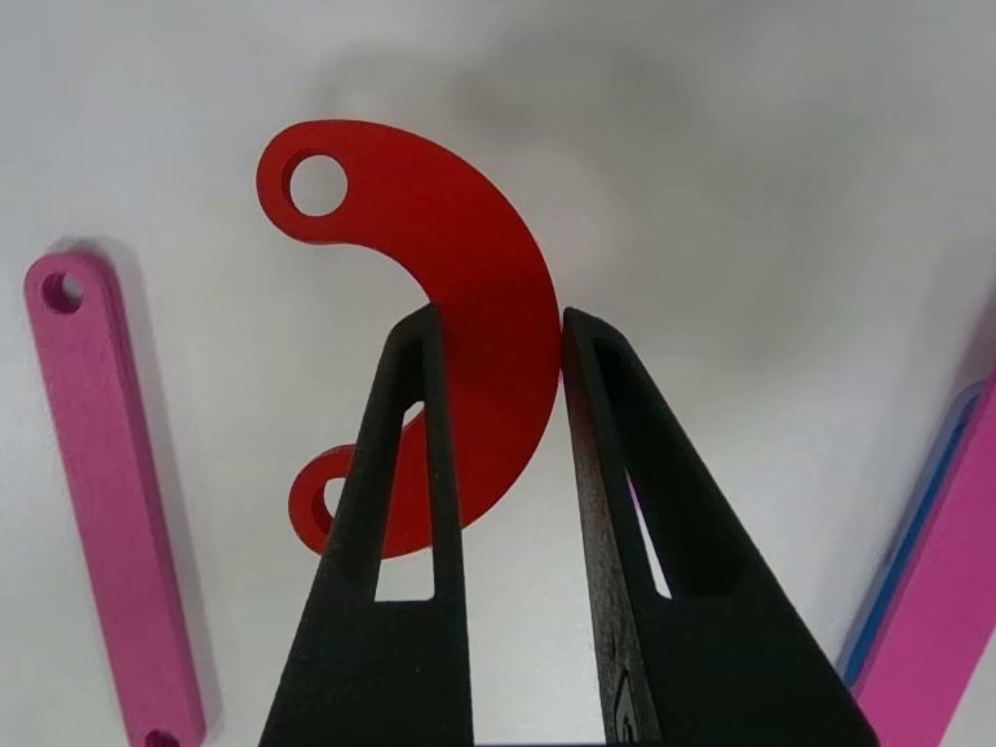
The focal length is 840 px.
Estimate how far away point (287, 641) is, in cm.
19.9
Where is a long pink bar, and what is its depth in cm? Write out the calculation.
Pixel: (71, 288)
Edge pixels: (76, 519), (160, 502)
Size in pixels = √((160 - 76)² + (519 - 502)²) = 86 px
Physical size ≈ 2.0 cm
Distance = focal length × physical size / size in pixels = 840 × 2.0 / 86 = 19.5 cm
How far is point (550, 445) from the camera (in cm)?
17.9
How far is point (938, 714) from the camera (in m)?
0.174
